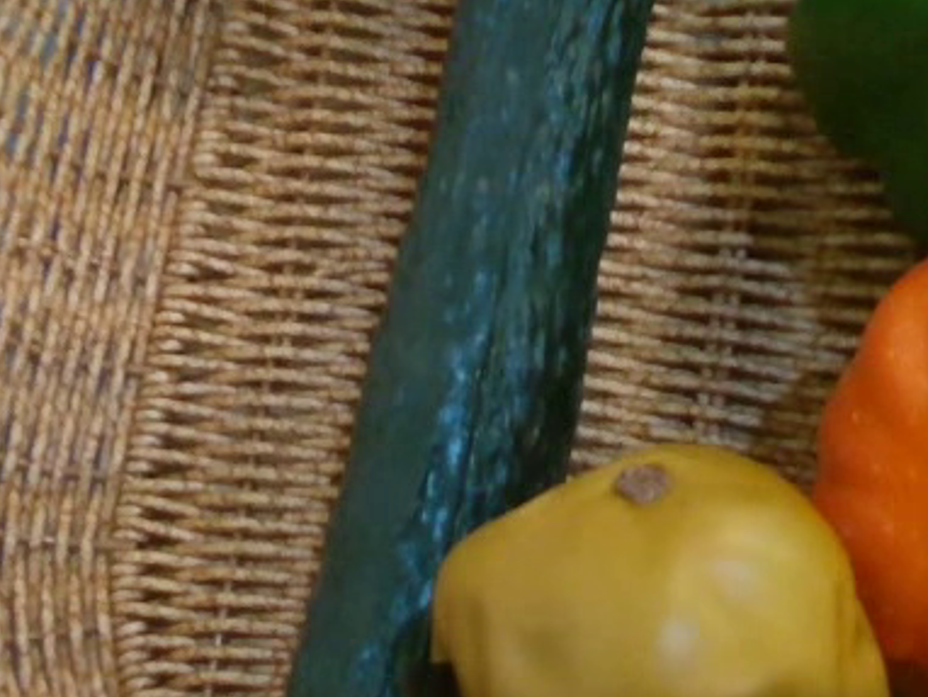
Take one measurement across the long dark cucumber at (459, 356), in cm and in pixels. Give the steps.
True size: about 3.6 cm
Edge pixels: (375, 336), (578, 385)
Size in the image = sqrt((578 - 375)^2 + (385 - 336)^2) = 209 px
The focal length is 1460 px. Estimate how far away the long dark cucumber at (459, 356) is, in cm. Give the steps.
Depth = focal length * true size / size in the image = 1460 * 3.6 / 209 = 25.1 cm
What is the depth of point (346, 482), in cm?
25.1
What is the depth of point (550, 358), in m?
0.242
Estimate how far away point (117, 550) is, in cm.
29.0
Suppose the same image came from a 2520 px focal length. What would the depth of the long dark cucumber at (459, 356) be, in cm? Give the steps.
Depth = focal length * true size / size in the image = 2520 * 3.6 / 209 = 43.4 cm
